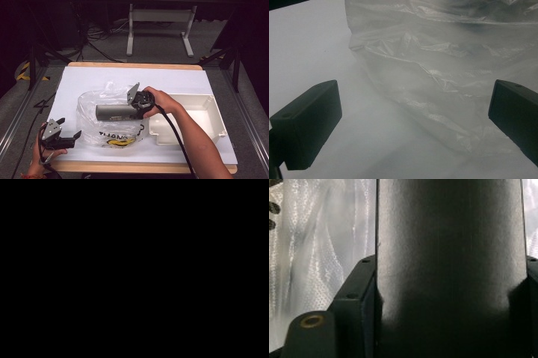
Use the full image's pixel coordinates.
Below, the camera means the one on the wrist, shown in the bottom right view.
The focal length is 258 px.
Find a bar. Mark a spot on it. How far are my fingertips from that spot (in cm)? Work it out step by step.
Where the fingertips would meet: at (445, 269), depth ≈ 11.2 cm
Bar: at (447, 202), depth ≈ 8.5 cm
Forward = object depth − fingertip depth = 8.5 − 11.2 = -2.7 cm
Right of the fingertips ≈ -0.1 cm
Down from the fingertips ≈ -2.4 cm
Distance = √(forward² + right² + down²) = √((-2.7)² + (-0.1)² + (-2.4)²) = 3.6 cm
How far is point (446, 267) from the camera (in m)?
0.08
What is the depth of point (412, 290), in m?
0.08
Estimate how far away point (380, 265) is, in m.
0.08
